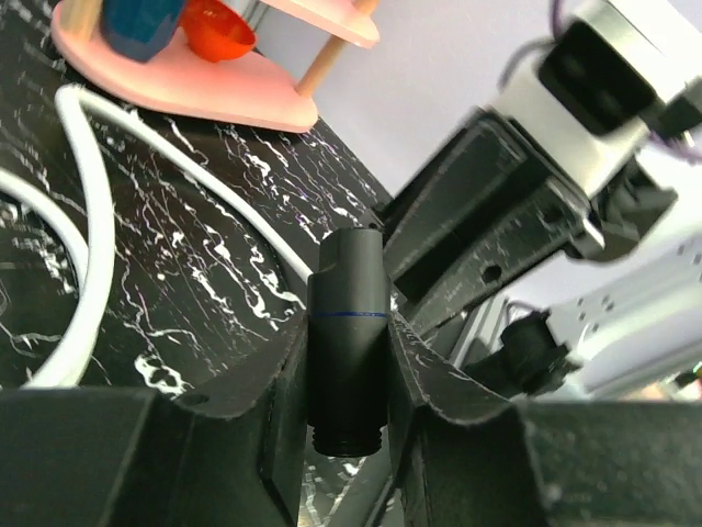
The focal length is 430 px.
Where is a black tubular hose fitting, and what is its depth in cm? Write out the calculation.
Pixel: (349, 290)
Opposite edges: (348, 228), (348, 457)
Span in the image = 457 - 228 = 229 px
True span ~ 6.3 cm
Distance from the camera = focal length * true span / span in the image = 430 * 6.3 / 229 = 11.8 cm
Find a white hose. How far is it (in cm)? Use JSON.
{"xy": [64, 368], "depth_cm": 24.3}
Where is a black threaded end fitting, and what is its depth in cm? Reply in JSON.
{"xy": [332, 444], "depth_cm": 11.5}
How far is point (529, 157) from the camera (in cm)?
17.2
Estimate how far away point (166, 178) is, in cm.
46.9
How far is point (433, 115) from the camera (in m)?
0.78
